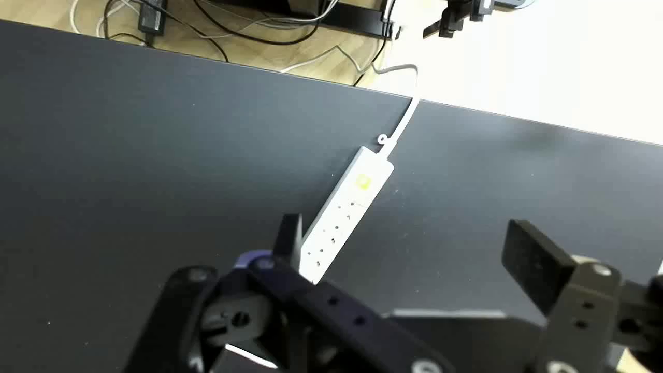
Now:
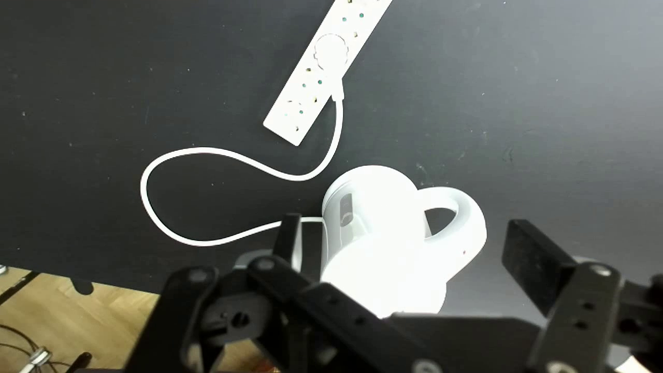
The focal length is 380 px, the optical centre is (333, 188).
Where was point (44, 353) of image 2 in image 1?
out of view
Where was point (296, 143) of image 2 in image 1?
hidden
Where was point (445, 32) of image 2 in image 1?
[384, 252]
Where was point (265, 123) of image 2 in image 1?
hidden
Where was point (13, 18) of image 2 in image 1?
[50, 258]
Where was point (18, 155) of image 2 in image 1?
[39, 356]
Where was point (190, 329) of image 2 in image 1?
on the gripper
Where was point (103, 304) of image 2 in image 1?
out of view
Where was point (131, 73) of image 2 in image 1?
[142, 290]
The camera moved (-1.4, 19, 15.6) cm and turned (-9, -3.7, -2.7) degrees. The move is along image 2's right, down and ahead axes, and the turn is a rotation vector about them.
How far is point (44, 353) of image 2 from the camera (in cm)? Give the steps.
Same point in image 1: out of view, so can't triangulate
Depth ≈ 163.1 cm
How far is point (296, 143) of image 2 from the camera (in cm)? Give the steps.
Same point in image 1: hidden, so can't triangulate
Depth ≈ 46.5 cm
